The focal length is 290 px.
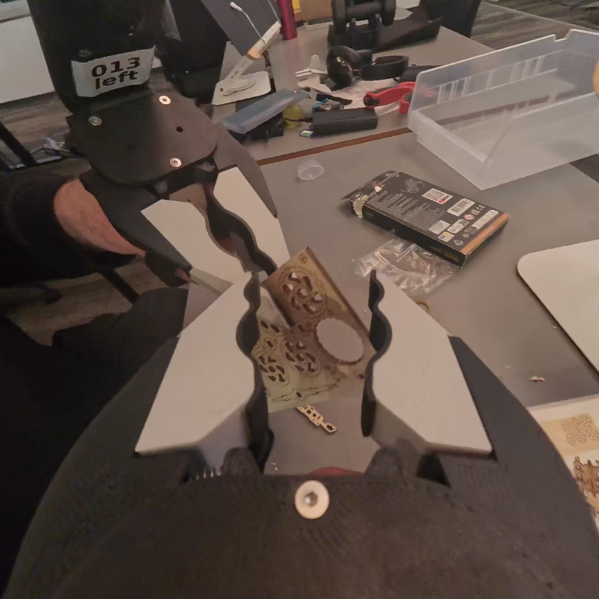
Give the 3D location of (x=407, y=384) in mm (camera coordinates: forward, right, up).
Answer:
(74, 29, -22)

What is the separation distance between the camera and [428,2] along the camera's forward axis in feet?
3.922

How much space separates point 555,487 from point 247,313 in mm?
89

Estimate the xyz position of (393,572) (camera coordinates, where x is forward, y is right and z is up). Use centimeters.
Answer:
(4.1, 1.4, -3.9)

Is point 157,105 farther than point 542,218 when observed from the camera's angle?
No

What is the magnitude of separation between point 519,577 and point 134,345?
0.390 metres

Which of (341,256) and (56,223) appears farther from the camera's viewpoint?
(341,256)

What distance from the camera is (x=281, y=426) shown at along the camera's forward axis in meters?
0.260

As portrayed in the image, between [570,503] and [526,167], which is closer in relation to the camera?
[570,503]

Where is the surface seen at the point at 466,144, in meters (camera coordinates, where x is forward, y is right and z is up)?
(0.397, 0.238, 0.221)

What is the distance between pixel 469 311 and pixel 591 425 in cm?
13.0

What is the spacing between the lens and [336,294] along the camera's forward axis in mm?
146

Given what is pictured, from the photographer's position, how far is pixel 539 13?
9.651 ft

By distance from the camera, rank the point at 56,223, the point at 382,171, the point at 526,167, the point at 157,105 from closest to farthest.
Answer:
1. the point at 157,105
2. the point at 56,223
3. the point at 526,167
4. the point at 382,171

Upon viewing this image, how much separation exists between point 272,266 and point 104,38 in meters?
0.121

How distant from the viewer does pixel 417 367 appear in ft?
0.258

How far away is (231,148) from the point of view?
7.31 inches

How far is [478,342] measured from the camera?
0.270 metres

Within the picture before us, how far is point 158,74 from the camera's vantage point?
335.5 cm

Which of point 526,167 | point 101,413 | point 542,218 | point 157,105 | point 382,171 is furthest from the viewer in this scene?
point 382,171

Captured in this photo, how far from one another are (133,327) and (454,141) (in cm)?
51.2

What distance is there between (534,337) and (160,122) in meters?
0.346

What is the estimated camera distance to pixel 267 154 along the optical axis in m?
0.583
